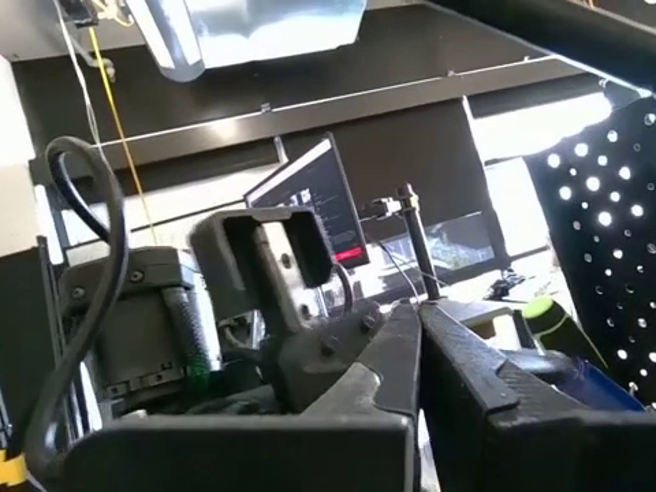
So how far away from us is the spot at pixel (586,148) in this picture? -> 28.6 cm
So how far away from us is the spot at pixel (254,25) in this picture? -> 284.4 cm
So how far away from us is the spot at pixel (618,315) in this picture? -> 30.2 cm
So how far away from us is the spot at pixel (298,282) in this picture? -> 17.3 cm
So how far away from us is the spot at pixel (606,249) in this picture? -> 29.5 cm
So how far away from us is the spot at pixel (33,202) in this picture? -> 307.0 cm
